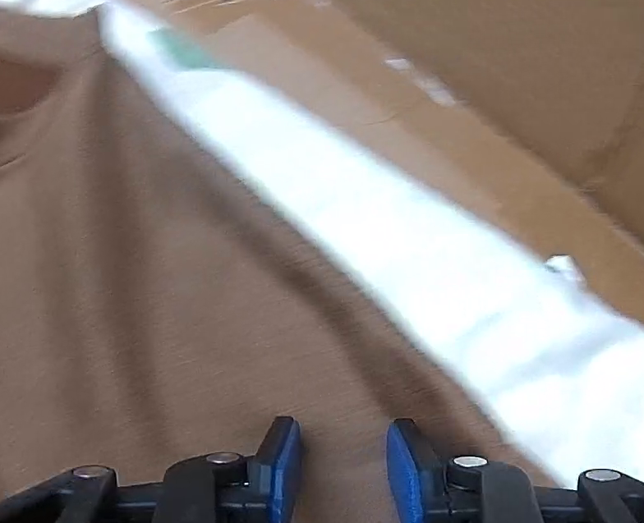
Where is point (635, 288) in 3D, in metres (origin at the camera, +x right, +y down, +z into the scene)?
(0.104, 0.008, 0.186)

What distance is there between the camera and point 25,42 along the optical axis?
0.714 ft

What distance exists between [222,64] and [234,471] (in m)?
0.172

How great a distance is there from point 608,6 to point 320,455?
0.161 m

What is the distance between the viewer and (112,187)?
7.14 inches

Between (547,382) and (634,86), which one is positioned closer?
(547,382)

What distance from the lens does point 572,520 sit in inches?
3.09

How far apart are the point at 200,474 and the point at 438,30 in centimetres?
20.8

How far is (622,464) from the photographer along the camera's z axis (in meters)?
0.137

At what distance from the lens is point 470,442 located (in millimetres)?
130

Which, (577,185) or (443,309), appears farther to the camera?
(577,185)

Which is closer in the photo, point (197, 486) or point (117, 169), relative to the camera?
point (197, 486)

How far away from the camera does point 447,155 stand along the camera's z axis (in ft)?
0.702

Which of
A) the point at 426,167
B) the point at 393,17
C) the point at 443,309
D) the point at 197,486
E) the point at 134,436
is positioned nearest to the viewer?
the point at 197,486

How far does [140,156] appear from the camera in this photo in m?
0.188

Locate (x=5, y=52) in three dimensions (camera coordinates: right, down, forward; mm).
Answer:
(-130, -86, 217)

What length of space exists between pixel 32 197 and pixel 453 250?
5.23 inches

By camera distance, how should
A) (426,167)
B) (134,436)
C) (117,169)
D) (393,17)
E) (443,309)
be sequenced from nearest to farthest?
(134,436) < (443,309) < (117,169) < (426,167) < (393,17)

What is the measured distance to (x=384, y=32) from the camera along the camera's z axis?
0.251 m

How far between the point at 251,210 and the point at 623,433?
0.120 metres

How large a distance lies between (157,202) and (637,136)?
160mm

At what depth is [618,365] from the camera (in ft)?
0.497

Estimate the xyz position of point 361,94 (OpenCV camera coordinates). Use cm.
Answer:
(1.5, -6.4, 23.1)
